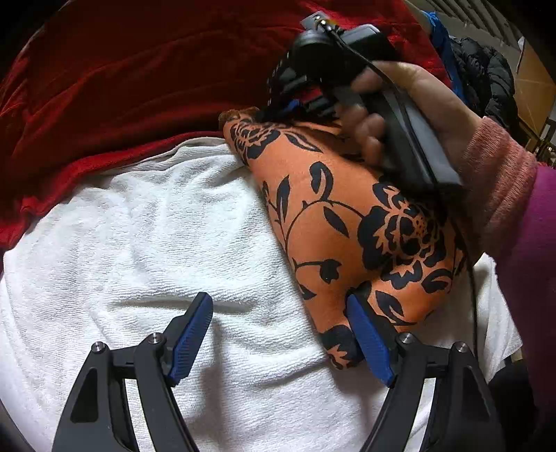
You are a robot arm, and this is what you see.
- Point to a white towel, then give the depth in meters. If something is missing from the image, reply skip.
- (146,223), 0.170 m
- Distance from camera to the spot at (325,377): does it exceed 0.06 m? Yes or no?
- Yes
